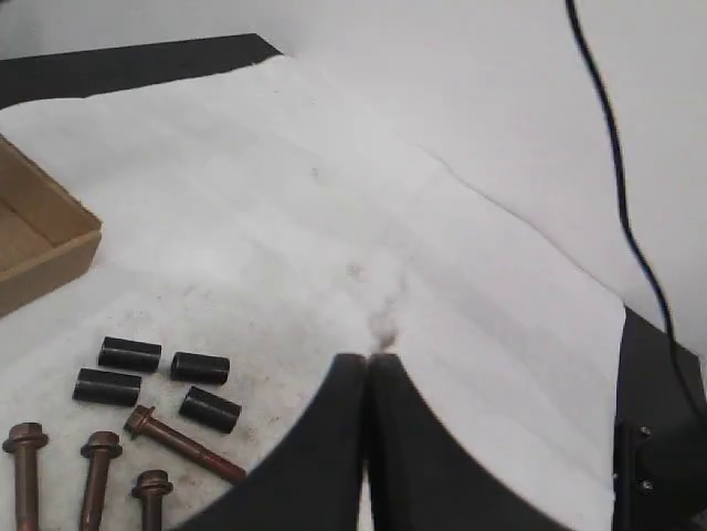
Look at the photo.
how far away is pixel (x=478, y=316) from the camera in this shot 56 cm
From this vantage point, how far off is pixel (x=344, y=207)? 58 cm
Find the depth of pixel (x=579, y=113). 62 cm
